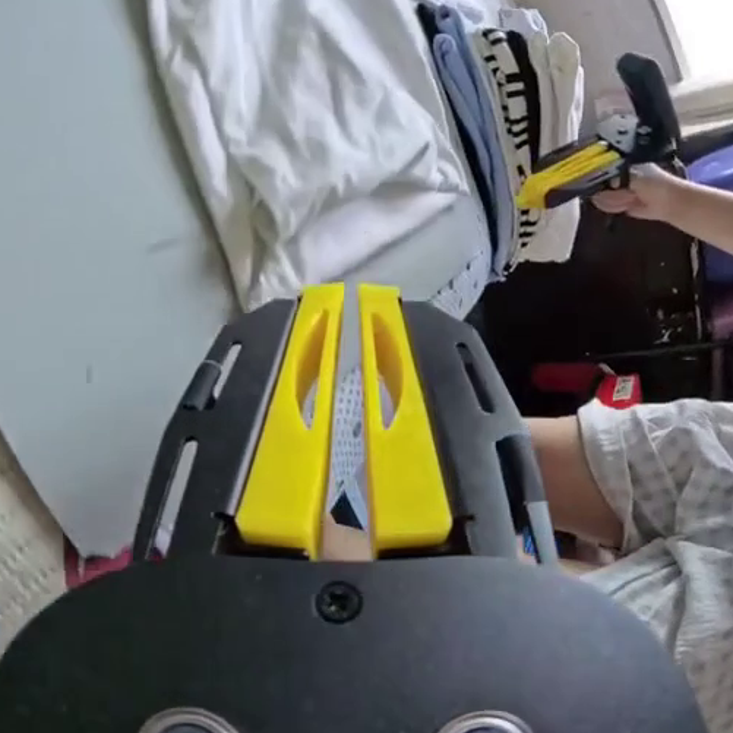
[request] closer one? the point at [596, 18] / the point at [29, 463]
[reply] the point at [29, 463]
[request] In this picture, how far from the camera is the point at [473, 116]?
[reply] around 526 mm
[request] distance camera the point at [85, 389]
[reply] around 163 mm
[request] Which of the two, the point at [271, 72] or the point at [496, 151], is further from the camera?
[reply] the point at [496, 151]
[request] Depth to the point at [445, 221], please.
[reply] around 422 mm
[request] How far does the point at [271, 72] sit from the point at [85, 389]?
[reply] around 229 mm
